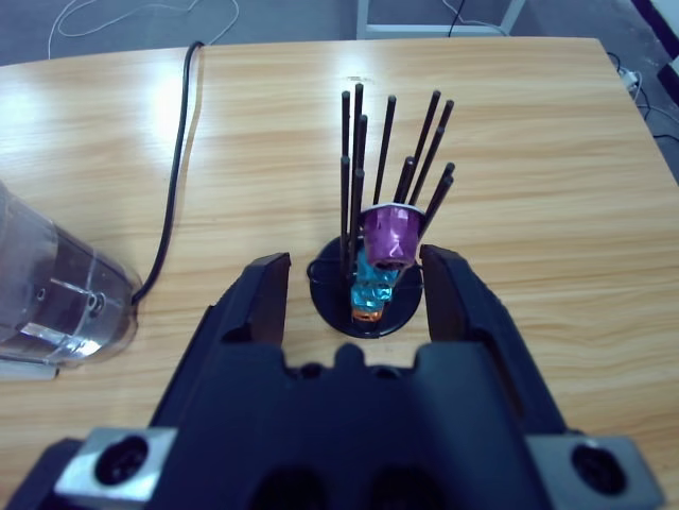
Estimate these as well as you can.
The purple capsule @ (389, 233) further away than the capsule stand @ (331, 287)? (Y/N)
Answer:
N
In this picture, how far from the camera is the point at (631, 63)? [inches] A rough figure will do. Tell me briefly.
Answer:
Somewhere near 63 inches.
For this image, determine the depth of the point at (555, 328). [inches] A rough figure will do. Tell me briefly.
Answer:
I'd estimate 12 inches.
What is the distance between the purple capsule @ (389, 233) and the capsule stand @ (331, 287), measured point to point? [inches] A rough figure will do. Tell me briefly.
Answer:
Around 6 inches, point to point.
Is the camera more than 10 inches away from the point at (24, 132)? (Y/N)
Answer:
Y
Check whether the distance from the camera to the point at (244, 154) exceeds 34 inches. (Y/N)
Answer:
N
